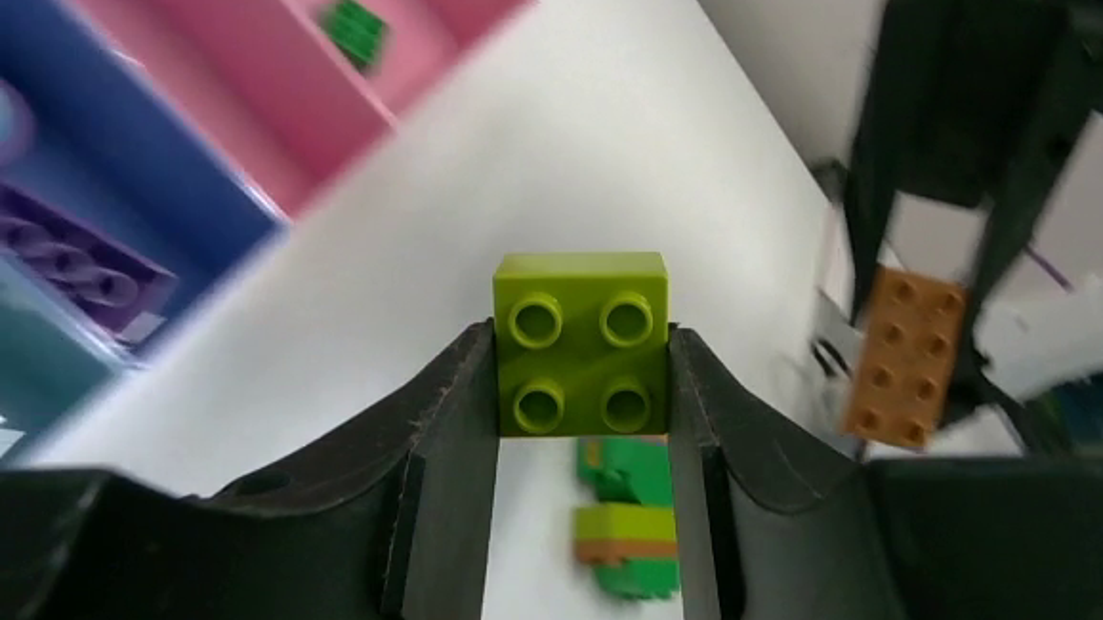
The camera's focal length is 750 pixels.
Horizontally in the image, the lime green four-stud lego @ (582, 344) is, relative to the small green lego @ (352, 29), to the right.
If the robot picked up the lime green four-stud lego @ (582, 344), it would carry it to the purple lego @ (77, 268) by moving it to the left in the frame.
versus the purple lego @ (77, 268), the small green lego @ (352, 29) in camera depth: farther
Distance to the camera of the lime green four-stud lego @ (582, 344), compared with the purple lego @ (77, 268): closer.
From the camera's view, relative to the small green lego @ (352, 29), the blue-purple bin @ (134, 134) is on the left.
The small green lego @ (352, 29) is the target; the vertical direction the purple lego @ (77, 268) needs to travel in the image is up.
Looking at the image, the blue-purple bin @ (134, 134) is positioned relative to the lime green four-stud lego @ (582, 344) in this vertical direction: up.
